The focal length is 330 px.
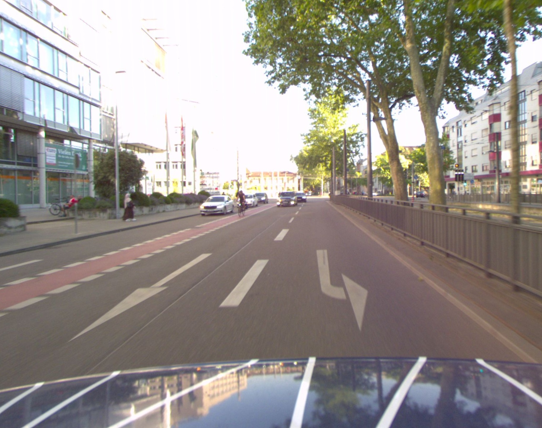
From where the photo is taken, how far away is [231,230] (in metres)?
15.1

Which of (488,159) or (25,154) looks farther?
(488,159)

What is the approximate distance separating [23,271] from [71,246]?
3.91 metres

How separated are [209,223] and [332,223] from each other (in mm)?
7104

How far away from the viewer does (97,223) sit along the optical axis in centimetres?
1919

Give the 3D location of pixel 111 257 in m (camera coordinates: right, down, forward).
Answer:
(-4.38, 1.19, 10.00)

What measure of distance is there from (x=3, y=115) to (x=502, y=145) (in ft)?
179

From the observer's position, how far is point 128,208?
19.3 m

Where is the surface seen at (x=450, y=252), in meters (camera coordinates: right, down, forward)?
(3.18, 0.68, 5.39)

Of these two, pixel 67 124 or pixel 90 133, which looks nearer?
pixel 67 124

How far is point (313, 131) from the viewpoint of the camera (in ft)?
134

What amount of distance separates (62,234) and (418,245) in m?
14.1

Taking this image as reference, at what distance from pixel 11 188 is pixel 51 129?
522 centimetres

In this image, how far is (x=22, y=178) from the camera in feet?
87.2

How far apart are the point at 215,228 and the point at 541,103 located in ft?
135

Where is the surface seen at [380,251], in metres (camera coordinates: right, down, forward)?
(2.93, 0.98, 8.29)

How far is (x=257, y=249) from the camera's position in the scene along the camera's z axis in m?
9.73

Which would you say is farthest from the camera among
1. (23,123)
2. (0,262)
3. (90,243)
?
(23,123)

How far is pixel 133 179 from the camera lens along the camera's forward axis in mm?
22523

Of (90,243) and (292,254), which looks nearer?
(292,254)

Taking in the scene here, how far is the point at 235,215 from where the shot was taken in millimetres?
24361

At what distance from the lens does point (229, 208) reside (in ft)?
83.4

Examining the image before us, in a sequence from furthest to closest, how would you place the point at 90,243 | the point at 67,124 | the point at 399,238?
the point at 67,124
the point at 90,243
the point at 399,238
